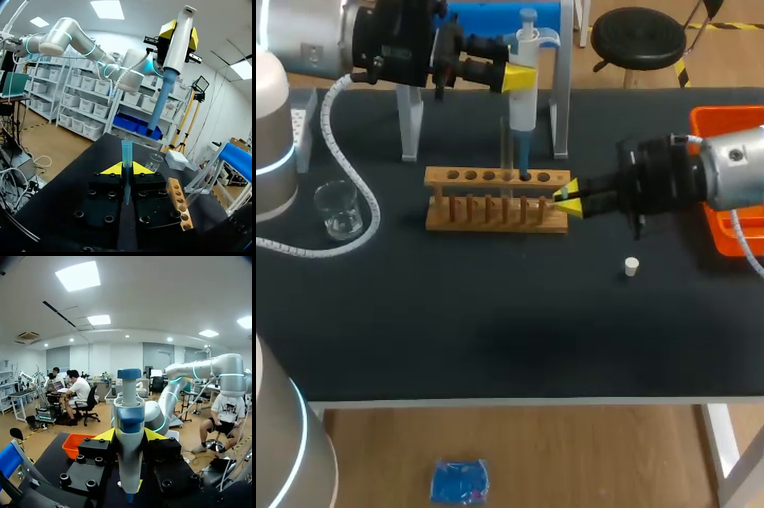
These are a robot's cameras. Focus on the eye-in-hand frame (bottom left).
**Report the depth value at pixel 115,329. Reply in plain English.**
Roughly 11.5 feet from the viewpoint.

**Which object has the greater depth, pixel 63,322 or the orange bin at 71,446? Reply in plain English.**
Pixel 63,322 lies farther out.

**Find the distance between pixel 115,329 and the orange bin at 71,446. Reply in plain English.**
About 12.1 feet, straight-line.

**What distance separates pixel 174,306 from pixel 63,322? Reply in plain English.**
Roughly 9.4 feet.

